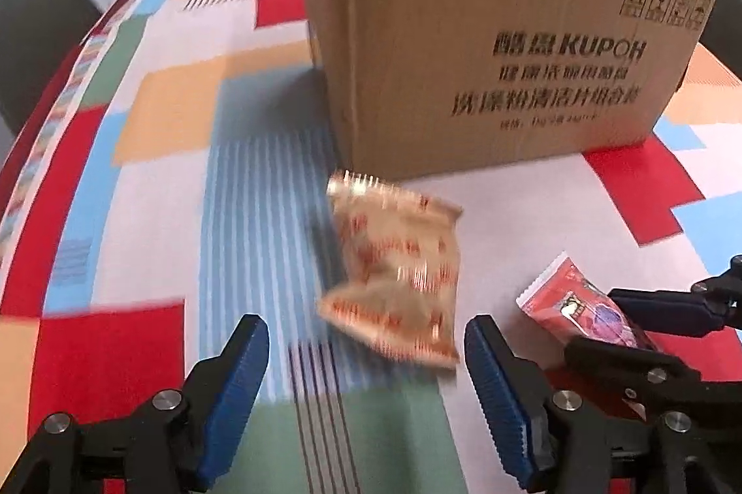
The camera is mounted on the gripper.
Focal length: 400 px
Width-wise, the gold snack bag seen at <394, 273> comes in at 4.8 cm.
The distance from the camera to the cardboard box seen at <501, 51> is 16.3 cm.
